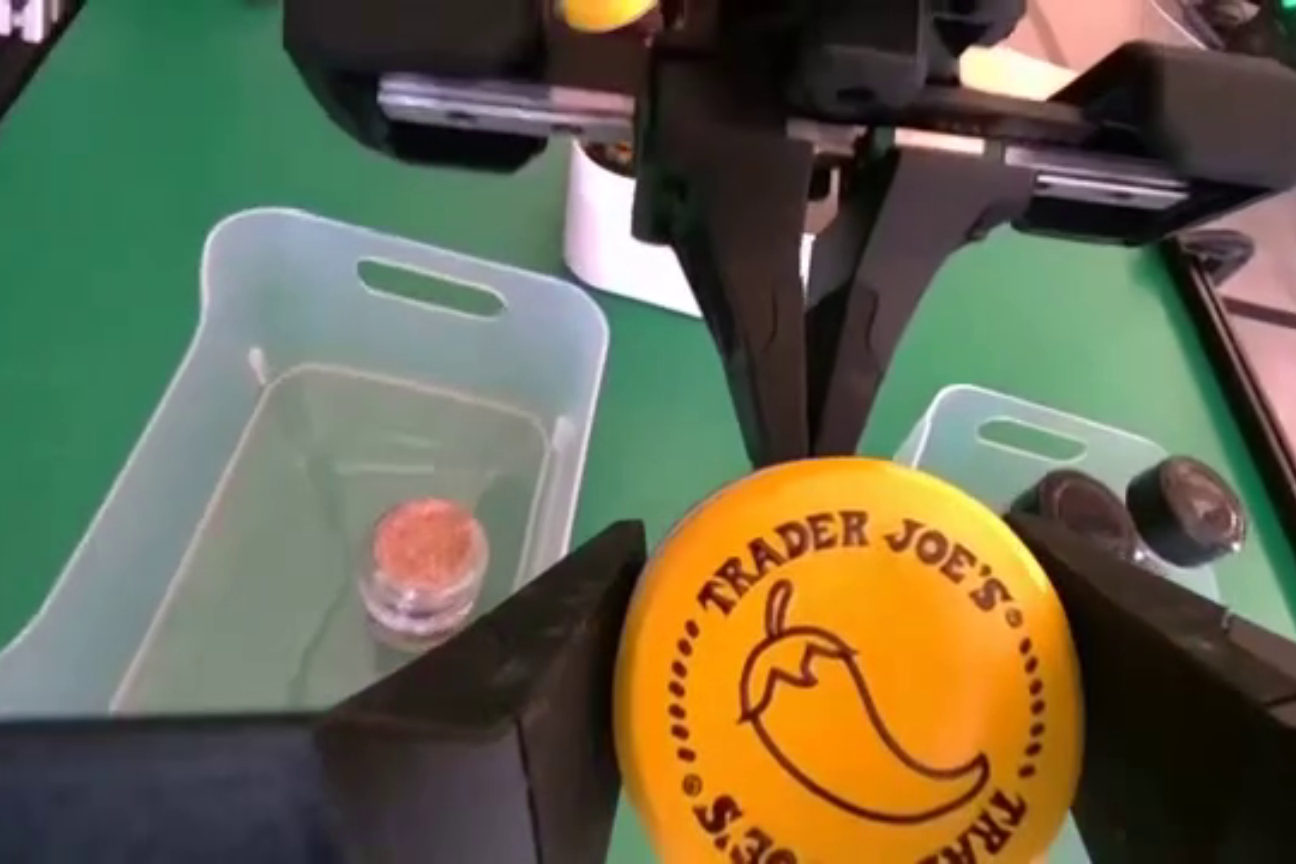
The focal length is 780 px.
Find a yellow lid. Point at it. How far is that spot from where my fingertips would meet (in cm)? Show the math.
Where the fingertips would meet: pixel (814, 563), depth: about 10.9 cm
Yellow lid: pixel (850, 723), depth: about 7.7 cm
Forward = object depth - fingertip depth = 7.7 - 10.9 = -3.2 cm
Right of the fingertips: about 0.0 cm
Down from the fingertips: about 1.0 cm
Total distance = sqrt(forward^2 + right^2 + down^2) = sqrt((-3.2)^2 + 0.0^2 + 1.0^2) = 3.4 cm
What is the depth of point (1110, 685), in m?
0.077
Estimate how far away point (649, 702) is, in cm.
7.7
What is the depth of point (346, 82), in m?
0.129
